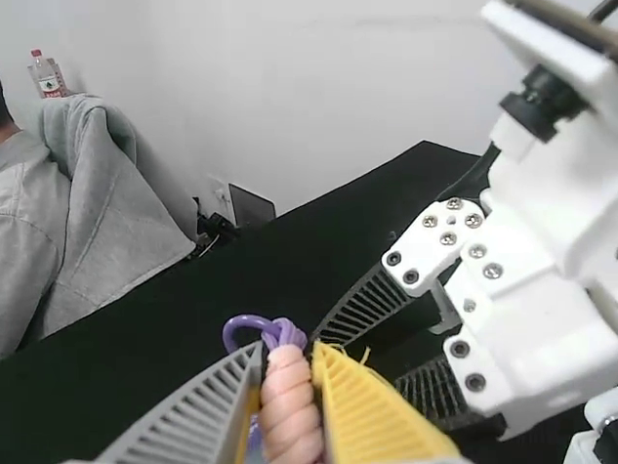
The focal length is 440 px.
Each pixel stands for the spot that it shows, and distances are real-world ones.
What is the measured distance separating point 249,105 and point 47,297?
2.824 feet

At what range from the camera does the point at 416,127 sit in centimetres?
93.2

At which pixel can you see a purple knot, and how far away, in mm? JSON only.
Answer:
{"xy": [275, 334], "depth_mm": 126}

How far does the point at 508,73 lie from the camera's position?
2.426 ft

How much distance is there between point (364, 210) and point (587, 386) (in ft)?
1.768

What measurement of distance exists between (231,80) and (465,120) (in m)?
0.763

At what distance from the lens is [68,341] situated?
1.733 feet

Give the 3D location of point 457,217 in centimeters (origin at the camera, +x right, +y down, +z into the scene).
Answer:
(5.9, -0.6, 17.7)

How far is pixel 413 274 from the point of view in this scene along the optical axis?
0.611ft

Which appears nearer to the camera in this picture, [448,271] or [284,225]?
[448,271]

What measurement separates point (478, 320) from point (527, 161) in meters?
0.054

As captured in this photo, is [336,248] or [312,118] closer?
[336,248]

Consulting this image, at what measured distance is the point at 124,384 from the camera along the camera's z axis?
46.4 cm

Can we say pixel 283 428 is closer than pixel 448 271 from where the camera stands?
Yes

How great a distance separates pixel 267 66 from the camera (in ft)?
3.887

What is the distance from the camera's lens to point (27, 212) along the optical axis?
2.044 ft

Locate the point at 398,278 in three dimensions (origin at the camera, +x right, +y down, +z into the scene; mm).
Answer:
(37, 20, 186)

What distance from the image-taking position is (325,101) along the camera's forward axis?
109.9 cm
